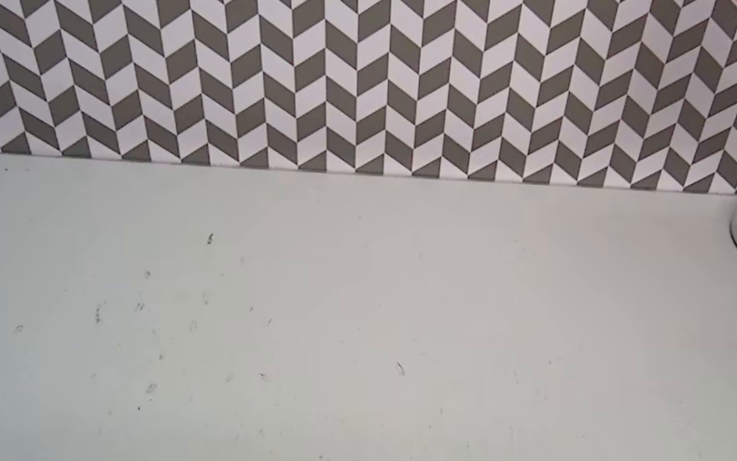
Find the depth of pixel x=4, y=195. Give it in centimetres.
47.0
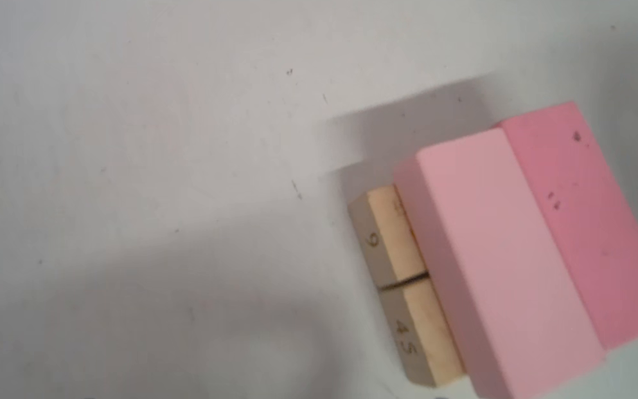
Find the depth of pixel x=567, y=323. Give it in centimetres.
11.9
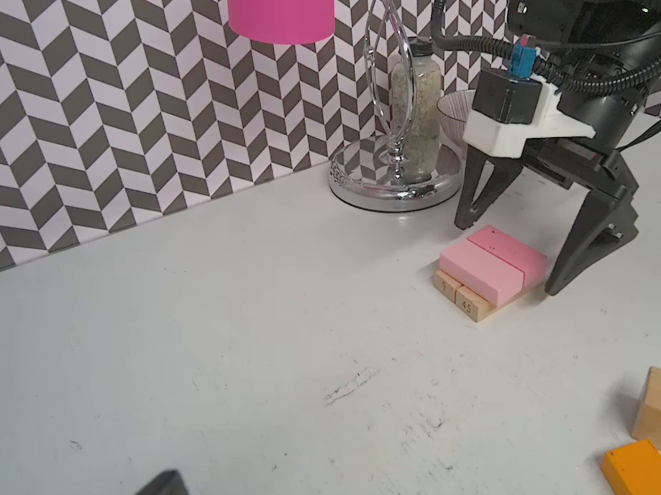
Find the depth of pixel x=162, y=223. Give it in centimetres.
50.5
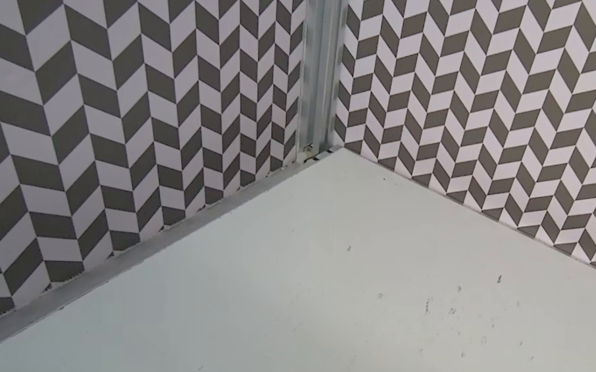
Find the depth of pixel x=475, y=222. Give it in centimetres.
47.0
